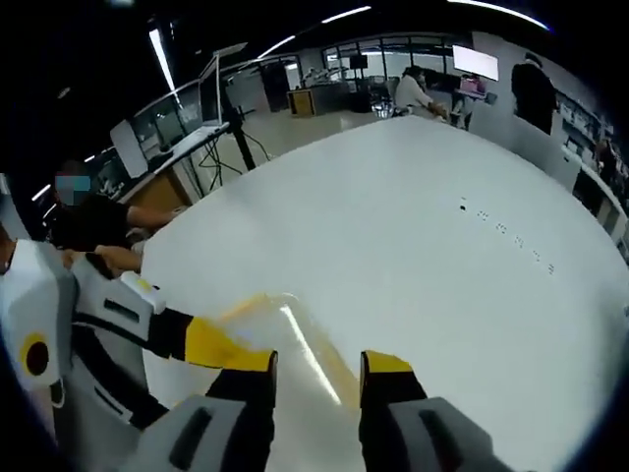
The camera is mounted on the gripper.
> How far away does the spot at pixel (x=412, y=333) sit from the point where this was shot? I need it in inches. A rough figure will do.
Approximately 7 inches
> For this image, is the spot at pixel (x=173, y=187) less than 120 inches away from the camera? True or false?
True
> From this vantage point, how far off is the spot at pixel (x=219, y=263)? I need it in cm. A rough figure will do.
Approximately 31 centimetres
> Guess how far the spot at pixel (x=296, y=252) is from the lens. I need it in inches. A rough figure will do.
Approximately 12 inches
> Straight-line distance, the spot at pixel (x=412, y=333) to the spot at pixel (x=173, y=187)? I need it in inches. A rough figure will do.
Approximately 73 inches
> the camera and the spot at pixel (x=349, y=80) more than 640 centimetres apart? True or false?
False
